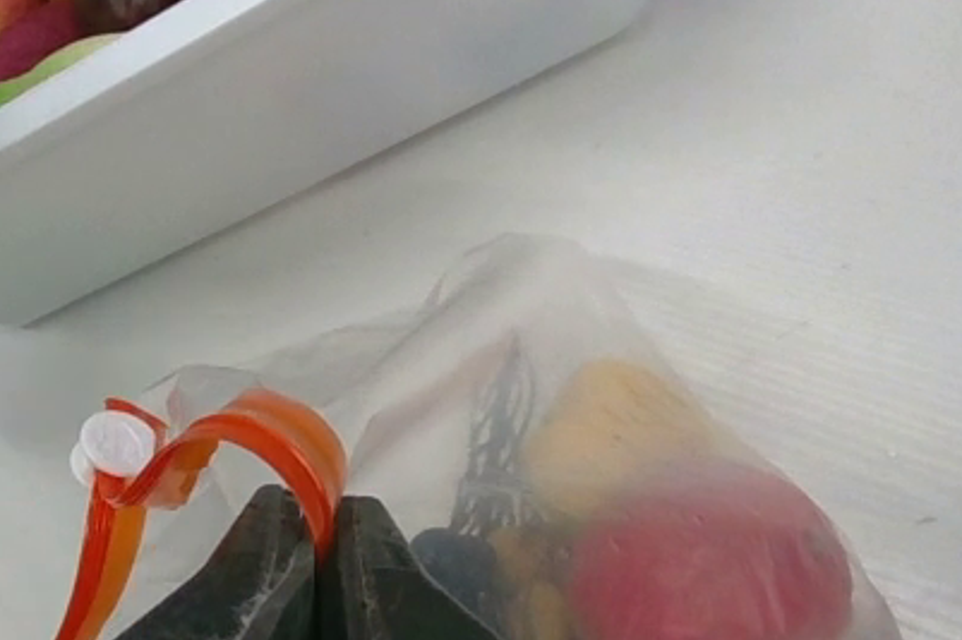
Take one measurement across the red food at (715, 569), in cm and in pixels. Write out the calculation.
Actual size ≈ 8.7 cm
Edges: (574, 569), (850, 569)
Apparent size = 850 - 574 = 276 px
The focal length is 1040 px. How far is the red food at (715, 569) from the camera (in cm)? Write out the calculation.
Depth = focal length · actual size / apparent size = 1040 · 8.7 / 276 = 32.8 cm
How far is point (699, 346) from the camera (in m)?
0.388
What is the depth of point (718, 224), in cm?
40.2
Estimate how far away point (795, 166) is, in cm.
39.6
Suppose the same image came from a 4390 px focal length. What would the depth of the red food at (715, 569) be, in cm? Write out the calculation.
Depth = focal length · actual size / apparent size = 4390 · 8.7 / 276 = 138.4 cm
